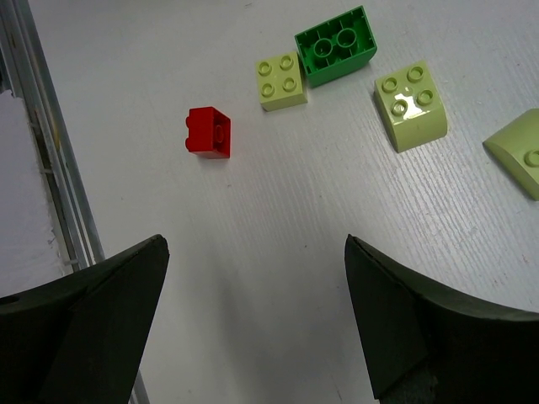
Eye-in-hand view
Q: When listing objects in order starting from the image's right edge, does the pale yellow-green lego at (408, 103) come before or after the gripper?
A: before
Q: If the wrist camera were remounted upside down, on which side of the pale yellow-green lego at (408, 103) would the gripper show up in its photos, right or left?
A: right
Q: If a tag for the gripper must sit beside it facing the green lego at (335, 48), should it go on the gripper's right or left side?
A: right
